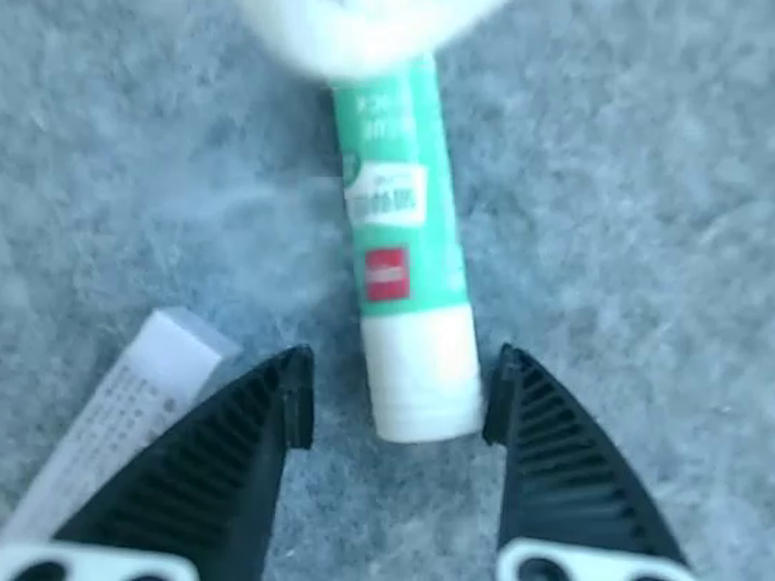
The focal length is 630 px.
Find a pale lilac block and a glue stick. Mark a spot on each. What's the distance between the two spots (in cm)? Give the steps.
Pale lilac block: pixel (125, 414), depth ≈ 12.6 cm
Glue stick: pixel (399, 230), depth ≈ 12.6 cm
Offset across the image ≈ 6.5 cm
Depth offset = 12.6 - 12.6 = 0.0 cm
Straight-line distance = √(offset across the image² + depth offset²) = √(6.5² + 0.0²) = 6.5 cm
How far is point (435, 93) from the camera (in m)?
0.131
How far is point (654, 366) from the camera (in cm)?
13.6
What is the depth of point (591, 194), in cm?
13.8
